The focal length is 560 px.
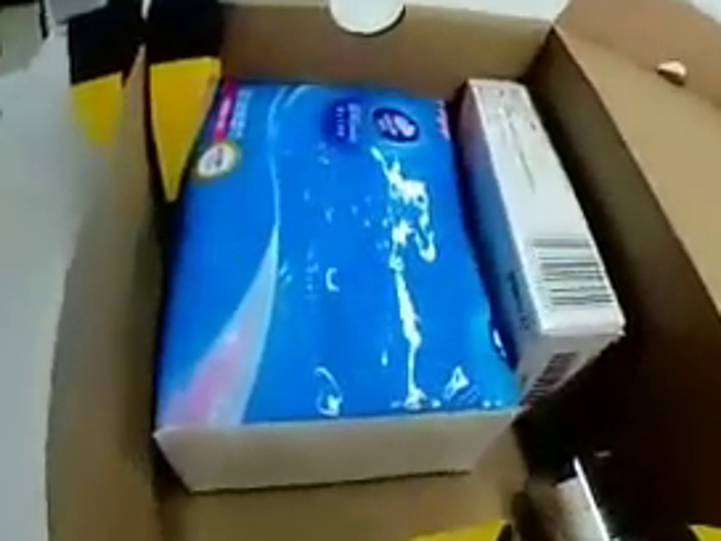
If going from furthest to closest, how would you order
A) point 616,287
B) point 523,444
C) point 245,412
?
1. point 523,444
2. point 616,287
3. point 245,412

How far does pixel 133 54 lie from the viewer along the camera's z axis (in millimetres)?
163

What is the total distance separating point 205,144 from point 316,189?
45 mm

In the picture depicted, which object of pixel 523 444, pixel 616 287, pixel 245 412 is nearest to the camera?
pixel 245 412

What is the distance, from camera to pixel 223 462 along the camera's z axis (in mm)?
145

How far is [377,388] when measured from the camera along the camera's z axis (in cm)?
13.6

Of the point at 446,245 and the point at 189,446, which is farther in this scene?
the point at 446,245

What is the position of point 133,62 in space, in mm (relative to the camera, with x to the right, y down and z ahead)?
(-78, -63, 160)

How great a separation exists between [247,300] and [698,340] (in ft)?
0.389

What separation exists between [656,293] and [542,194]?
1.98 inches

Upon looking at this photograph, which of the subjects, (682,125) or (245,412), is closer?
(245,412)

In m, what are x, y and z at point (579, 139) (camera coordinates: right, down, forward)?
(0.074, -0.047, 0.180)

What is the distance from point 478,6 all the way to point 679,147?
10.73 inches

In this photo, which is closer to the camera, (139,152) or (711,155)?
(139,152)

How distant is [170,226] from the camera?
0.177 m

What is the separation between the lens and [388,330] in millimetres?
146

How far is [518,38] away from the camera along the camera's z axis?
0.204m

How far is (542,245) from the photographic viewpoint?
0.523 feet

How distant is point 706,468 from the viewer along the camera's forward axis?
0.119m

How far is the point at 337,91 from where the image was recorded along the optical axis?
8.07 inches

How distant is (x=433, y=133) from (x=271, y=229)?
7.5 centimetres

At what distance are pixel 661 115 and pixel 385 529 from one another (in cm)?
18.4

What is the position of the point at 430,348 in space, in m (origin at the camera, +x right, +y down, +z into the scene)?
(0.018, 0.020, 0.145)
